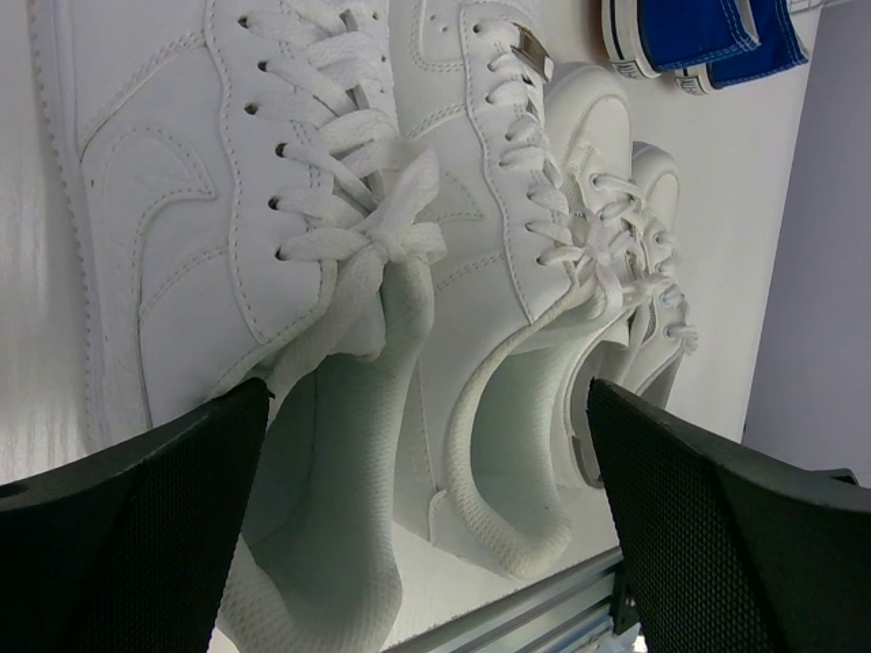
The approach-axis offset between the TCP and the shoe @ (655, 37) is 257 millimeters.
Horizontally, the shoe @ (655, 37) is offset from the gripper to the right.
